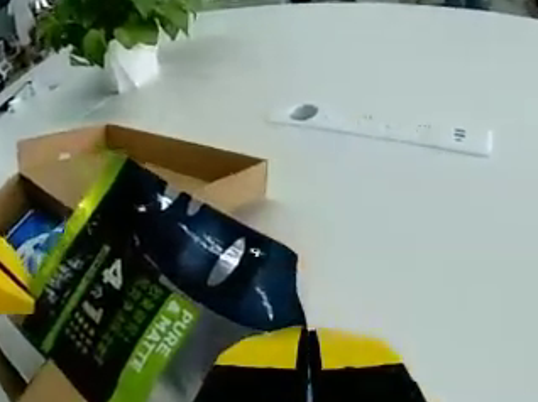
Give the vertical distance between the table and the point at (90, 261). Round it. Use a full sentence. Relative to the table, the height of the point at (90, 261) is 0.15m.
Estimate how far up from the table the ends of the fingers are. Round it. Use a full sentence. The tool tip's height over the table is 0.13m.
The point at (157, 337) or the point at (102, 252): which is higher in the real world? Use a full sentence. Of the point at (157, 337) and the point at (102, 252), the point at (102, 252) is higher.
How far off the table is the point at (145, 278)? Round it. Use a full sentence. Relative to the table, the height of the point at (145, 278) is 0.14m.
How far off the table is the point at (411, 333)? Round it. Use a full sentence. Measured up from the table, the point at (411, 333) is at 0.00m.
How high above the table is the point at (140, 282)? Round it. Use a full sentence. Measured up from the table, the point at (140, 282) is at 0.14m.
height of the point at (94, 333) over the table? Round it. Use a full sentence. Measured up from the table, the point at (94, 333) is at 0.13m.
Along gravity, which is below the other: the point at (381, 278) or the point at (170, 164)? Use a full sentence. Of the point at (381, 278) and the point at (170, 164), the point at (381, 278) is lower.
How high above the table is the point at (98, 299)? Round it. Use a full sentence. Relative to the table, the height of the point at (98, 299) is 0.14m.
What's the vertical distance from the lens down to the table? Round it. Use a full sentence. The camera is 0.25m above the table.
